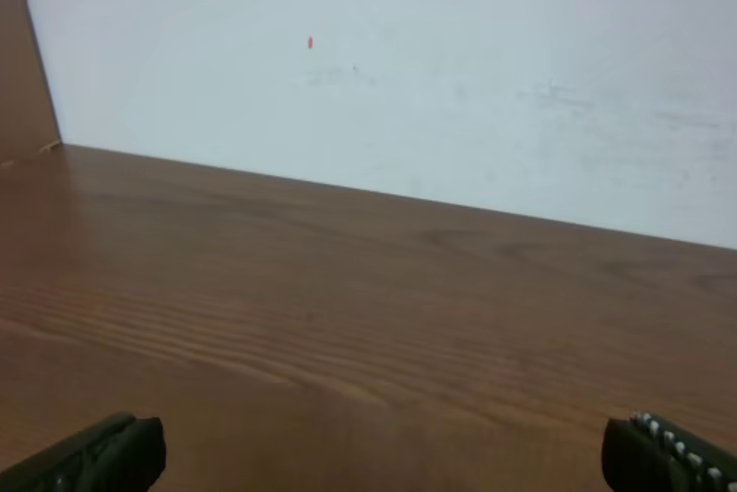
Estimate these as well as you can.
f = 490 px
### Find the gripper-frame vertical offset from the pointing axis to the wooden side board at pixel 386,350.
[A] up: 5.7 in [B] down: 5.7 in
[B]

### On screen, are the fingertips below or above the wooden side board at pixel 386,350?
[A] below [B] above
[A]

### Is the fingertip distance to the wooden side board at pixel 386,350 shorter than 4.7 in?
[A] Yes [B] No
[B]

